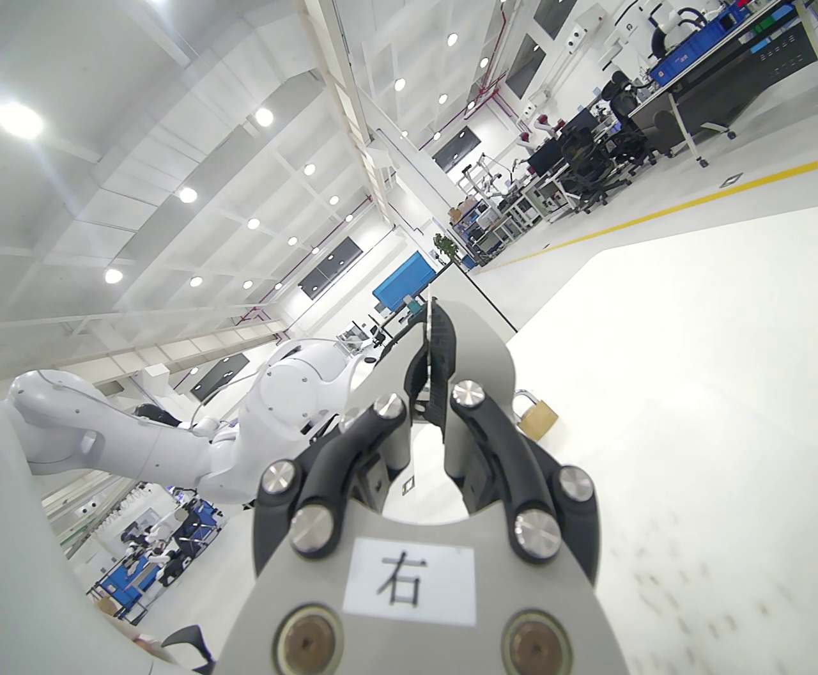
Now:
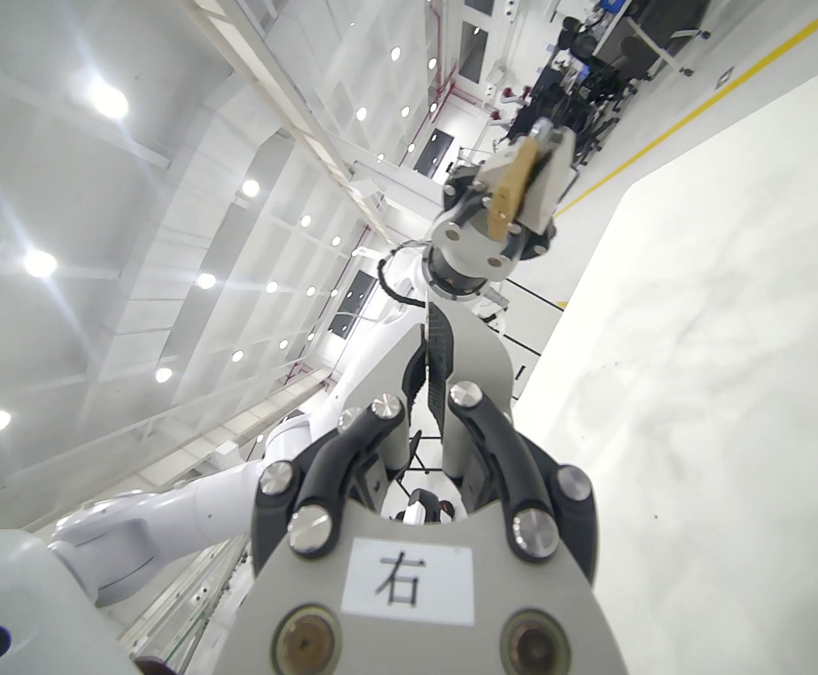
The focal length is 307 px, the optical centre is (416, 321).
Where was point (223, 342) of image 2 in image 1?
[185, 262]
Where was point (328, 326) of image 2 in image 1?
[299, 281]
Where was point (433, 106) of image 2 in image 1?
[471, 104]
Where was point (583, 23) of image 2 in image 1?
[631, 82]
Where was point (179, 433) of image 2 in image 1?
[112, 340]
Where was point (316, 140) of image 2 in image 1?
[346, 94]
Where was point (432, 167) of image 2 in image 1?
[451, 162]
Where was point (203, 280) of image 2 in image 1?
[184, 193]
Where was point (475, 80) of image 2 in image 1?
[519, 95]
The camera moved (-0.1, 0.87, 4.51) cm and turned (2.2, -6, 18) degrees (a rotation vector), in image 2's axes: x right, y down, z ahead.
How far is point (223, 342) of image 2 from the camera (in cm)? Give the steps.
In image 1: (185, 262)
Lens distortion: too large to triangulate
Depth by eye ≈ 435.1 cm
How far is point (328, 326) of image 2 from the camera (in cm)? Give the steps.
In image 1: (299, 281)
Lens distortion: small
Without the rotation = (299, 281) rotated by (-2.2, 6, -18) degrees = (330, 326)
Parallax in x = 330 − 328 = 2 px, too small to triangulate
Depth by eye ≈ 621.9 cm
